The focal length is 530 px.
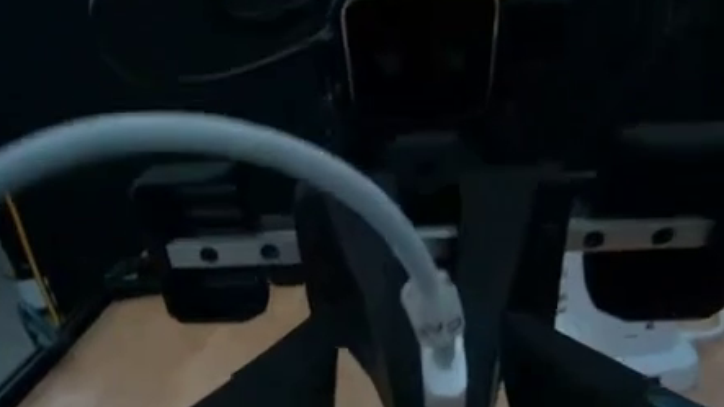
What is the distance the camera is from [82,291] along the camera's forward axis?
4.549 feet

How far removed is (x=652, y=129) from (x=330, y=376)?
0.131 m

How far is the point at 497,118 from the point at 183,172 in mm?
106

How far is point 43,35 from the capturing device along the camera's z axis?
1.154 m

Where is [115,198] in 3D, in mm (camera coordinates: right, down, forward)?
(-587, -11, 1263)

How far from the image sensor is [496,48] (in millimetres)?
167

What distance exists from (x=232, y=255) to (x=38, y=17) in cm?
122.4

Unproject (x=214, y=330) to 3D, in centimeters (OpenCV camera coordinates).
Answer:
(-15.4, 13.4, 54.7)

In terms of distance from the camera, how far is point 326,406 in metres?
0.088

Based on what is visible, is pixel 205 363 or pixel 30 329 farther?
pixel 30 329

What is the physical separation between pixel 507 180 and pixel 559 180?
15 mm

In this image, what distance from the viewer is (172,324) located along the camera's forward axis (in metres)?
0.574

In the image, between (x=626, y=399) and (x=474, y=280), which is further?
(x=474, y=280)

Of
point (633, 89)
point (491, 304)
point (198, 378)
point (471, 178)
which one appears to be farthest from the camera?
point (633, 89)

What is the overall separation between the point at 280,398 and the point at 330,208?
0.097 metres

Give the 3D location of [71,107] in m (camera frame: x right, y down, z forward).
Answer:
(-0.650, -0.214, 1.198)

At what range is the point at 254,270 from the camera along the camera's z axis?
0.193 metres

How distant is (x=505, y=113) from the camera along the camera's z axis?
0.601ft

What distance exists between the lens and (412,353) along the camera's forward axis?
0.379 ft

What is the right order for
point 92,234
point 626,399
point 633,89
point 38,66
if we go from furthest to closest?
point 92,234, point 38,66, point 633,89, point 626,399

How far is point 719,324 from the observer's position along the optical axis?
413 mm

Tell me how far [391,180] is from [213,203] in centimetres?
6.1

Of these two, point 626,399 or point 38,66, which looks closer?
point 626,399
